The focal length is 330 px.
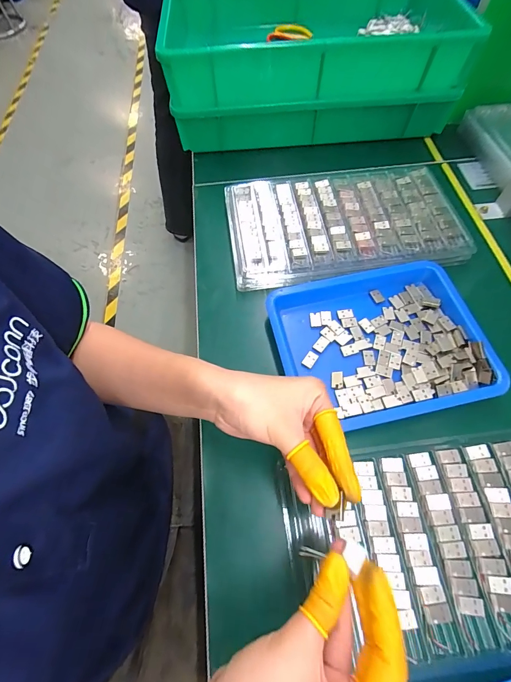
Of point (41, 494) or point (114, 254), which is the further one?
point (114, 254)

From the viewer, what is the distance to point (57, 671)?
19.7 centimetres

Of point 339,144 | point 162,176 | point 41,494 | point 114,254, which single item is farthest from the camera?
point 114,254

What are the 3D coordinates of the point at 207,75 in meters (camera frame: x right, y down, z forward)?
(-0.064, -0.358, 0.449)

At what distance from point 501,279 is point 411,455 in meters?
0.25

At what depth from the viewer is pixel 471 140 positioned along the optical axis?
1.714ft

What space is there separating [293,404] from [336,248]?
0.25m

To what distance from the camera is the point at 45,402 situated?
8.40 inches

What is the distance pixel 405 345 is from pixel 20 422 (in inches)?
13.88

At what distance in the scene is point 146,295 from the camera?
137.8 centimetres

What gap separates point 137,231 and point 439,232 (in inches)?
57.04

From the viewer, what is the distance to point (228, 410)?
0.25 m

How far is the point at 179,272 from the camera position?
1394 millimetres

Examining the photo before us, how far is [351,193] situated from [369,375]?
10.21 inches

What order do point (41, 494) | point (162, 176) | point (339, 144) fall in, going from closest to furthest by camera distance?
point (41, 494) < point (339, 144) < point (162, 176)

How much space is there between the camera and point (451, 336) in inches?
14.50

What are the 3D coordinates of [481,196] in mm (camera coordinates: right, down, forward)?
(331, -211, 488)

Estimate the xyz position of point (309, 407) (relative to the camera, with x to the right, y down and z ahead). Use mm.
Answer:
(40, 50, 250)

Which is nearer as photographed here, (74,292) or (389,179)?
(74,292)

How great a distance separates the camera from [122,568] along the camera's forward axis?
27.7cm

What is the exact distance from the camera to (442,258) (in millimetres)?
421

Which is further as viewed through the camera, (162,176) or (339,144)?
(162,176)

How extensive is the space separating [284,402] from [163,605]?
0.36 meters
